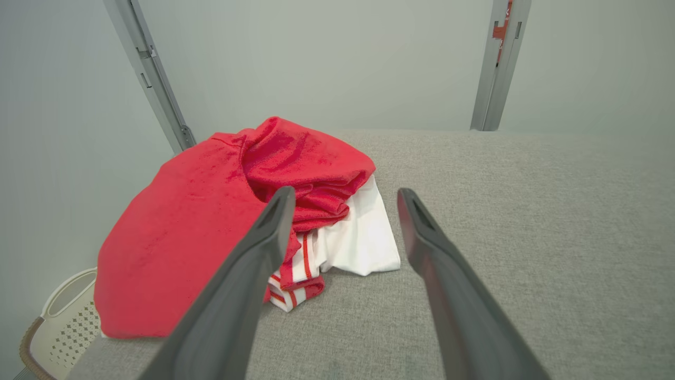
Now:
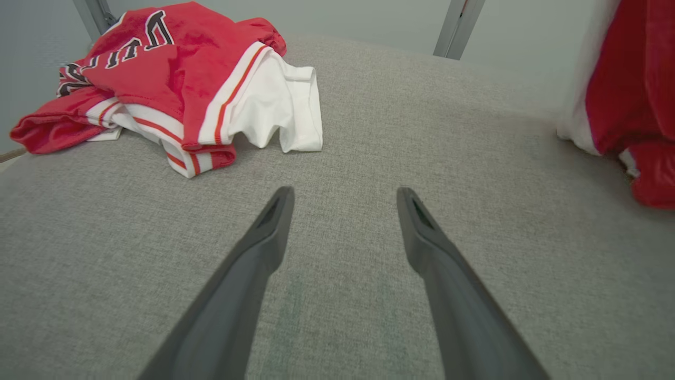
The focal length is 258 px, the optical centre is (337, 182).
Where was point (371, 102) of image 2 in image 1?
[434, 204]
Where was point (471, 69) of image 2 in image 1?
[522, 145]
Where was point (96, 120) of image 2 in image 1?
hidden
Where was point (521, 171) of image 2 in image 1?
[611, 268]
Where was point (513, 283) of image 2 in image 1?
out of view
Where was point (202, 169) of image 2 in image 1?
[298, 301]
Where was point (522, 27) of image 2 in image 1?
[560, 79]
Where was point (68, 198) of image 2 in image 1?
hidden
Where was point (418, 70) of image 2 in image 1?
[470, 157]
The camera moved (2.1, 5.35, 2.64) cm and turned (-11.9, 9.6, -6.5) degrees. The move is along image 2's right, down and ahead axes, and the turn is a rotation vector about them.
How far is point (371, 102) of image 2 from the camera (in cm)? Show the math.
Match in image 1: (434, 204)
Lens distortion: small
With the camera's turn undone = (434, 204) rotated by (11.9, -9.6, 6.5) degrees = (387, 158)
Parallax in y = 158 − 102 = 56 px
Pixels from centre = 158 − 182 = -24 px
Depth = (focal length × move down − pixels from centre × move ahead) ÷ parallax = (258 × 5.35 − (-24) × 2.64) ÷ 56 = (1380.3 − (-63.36)) ÷ 56 = 1443.66 ÷ 56 = 25.8 cm
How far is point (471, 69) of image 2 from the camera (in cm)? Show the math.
Match in image 1: (522, 145)
Lens distortion: small
With the camera's turn undone = (522, 145) rotated by (11.9, -9.6, 6.5) degrees = (475, 113)
Parallax in y = 113 − 69 = 44 px
Pixels from centre = 113 − 182 = -69 px
Depth = (focal length × move down − pixels from centre × move ahead) ÷ parallax = (258 × 5.35 − (-69) × 2.64) ÷ 44 = (1380.3 − (-182.16)) ÷ 44 = 1562.46 ÷ 44 = 35.5 cm
